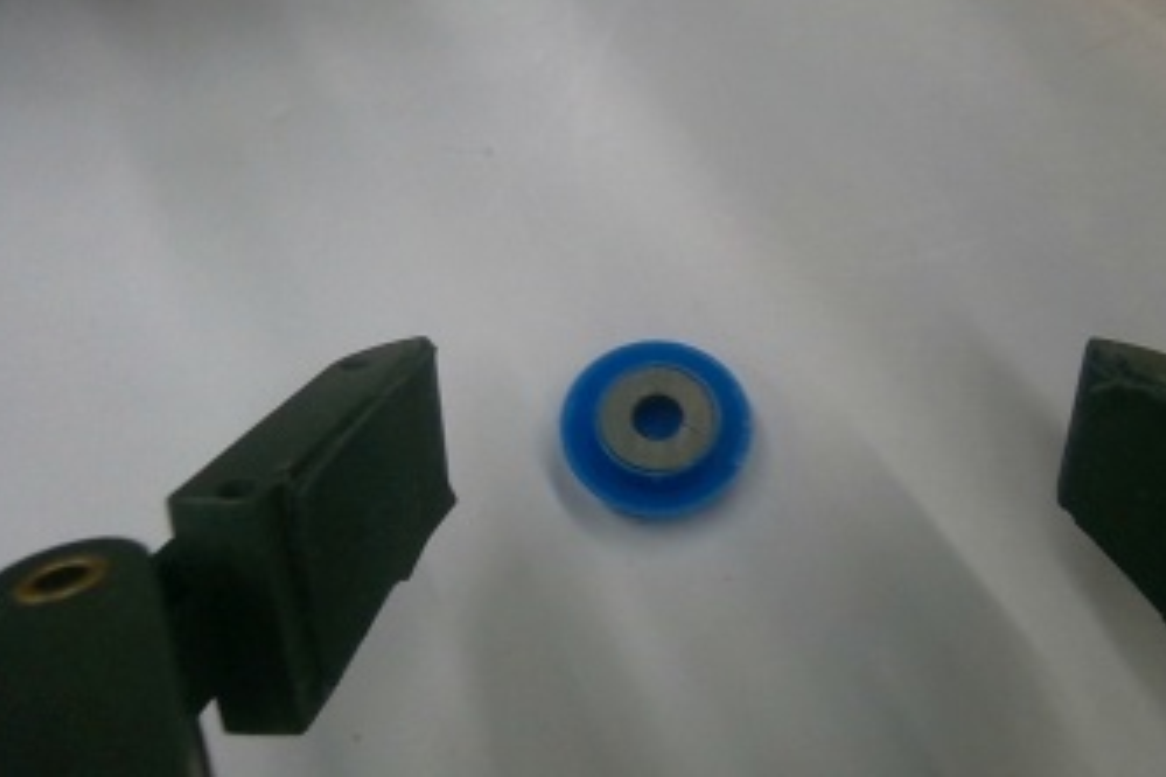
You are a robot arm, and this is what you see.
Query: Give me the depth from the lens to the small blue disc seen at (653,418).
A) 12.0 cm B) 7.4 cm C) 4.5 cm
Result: A) 12.0 cm
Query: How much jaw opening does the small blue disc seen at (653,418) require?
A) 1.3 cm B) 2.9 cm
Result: B) 2.9 cm
